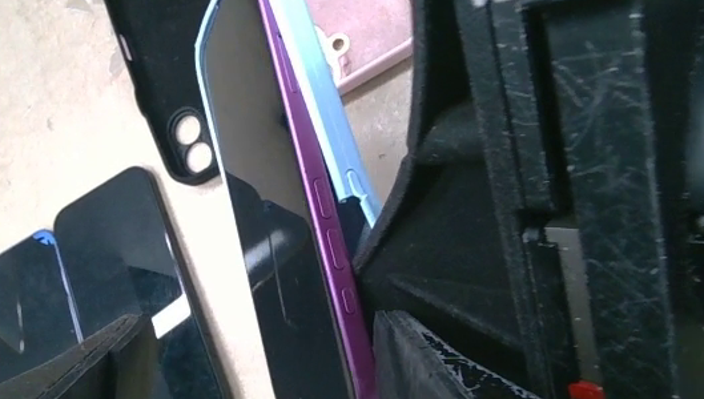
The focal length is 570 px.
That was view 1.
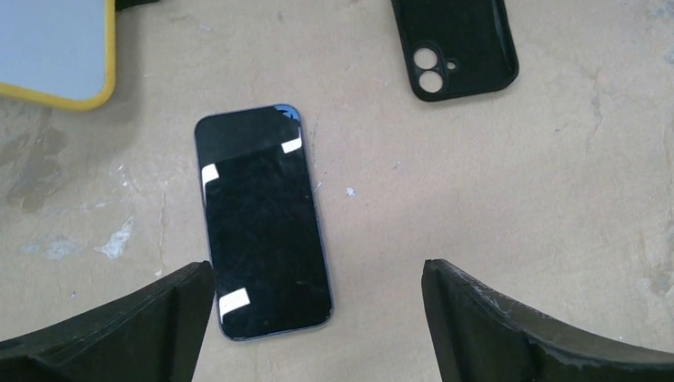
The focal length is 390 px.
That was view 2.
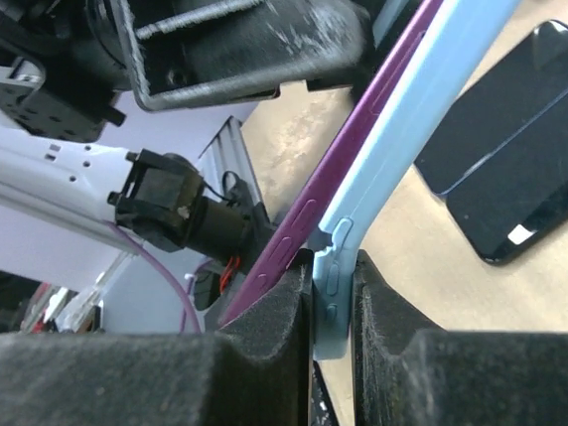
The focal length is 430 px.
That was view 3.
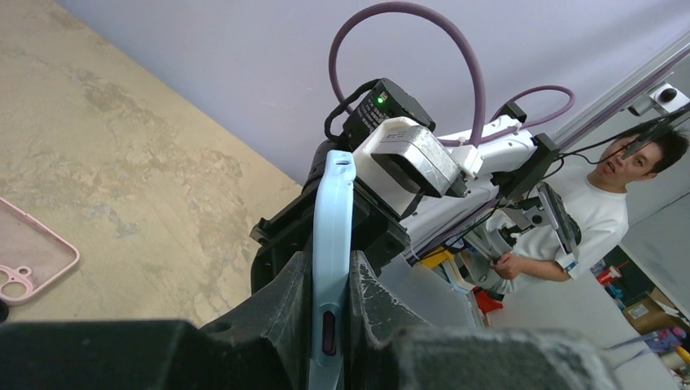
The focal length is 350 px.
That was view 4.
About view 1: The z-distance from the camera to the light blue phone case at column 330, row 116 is 163 mm.
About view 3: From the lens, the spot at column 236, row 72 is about 135 mm away.
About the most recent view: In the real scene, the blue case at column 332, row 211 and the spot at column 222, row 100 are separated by 707 mm, point to point.
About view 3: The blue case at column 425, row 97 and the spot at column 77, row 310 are 948 mm apart.
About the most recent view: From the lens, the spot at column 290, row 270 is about 114 mm away.
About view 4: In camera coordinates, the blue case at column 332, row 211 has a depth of 103 mm.
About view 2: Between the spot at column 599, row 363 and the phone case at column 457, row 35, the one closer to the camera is the spot at column 599, row 363.
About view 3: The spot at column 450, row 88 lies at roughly 90 mm from the camera.
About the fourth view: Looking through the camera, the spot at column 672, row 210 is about 2793 mm away.
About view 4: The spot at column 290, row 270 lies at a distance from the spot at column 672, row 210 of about 3749 mm.
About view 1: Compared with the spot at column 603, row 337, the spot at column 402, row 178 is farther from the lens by 33 mm.
